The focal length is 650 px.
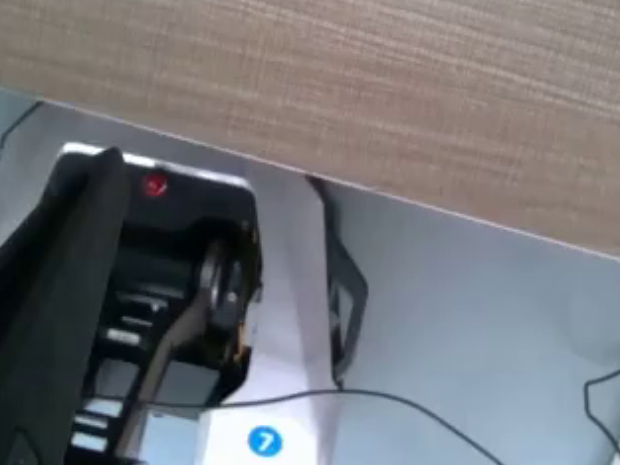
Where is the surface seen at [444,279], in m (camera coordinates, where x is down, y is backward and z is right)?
(0.080, -1.109, 0.232)

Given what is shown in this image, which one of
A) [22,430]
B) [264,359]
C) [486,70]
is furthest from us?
[264,359]

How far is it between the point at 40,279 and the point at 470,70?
0.753 ft

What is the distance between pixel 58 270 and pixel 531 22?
0.24m

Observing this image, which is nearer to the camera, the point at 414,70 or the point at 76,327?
the point at 76,327

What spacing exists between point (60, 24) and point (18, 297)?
0.797ft

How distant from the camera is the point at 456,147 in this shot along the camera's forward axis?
0.29 meters

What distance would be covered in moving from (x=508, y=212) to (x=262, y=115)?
4.71 inches

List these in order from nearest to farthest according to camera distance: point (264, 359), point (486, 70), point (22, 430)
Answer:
point (22, 430) → point (486, 70) → point (264, 359)

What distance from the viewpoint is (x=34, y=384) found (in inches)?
3.34

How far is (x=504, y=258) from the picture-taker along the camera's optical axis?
1.09m

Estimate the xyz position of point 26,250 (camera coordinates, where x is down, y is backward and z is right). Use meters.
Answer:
(0.002, -0.093, -0.040)

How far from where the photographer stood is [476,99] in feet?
0.92

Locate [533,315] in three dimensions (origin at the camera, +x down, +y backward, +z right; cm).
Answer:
(14.2, -110.6, 38.5)

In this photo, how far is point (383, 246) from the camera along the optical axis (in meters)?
1.11

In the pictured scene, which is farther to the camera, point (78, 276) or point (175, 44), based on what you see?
point (175, 44)

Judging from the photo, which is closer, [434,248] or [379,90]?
[379,90]

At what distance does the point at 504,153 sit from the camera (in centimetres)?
28.4

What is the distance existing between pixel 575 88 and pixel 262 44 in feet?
0.45

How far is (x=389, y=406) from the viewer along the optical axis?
1174 mm

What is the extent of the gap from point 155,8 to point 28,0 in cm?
6.0

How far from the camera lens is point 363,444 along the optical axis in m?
1.20

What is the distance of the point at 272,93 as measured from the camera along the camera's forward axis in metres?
0.29
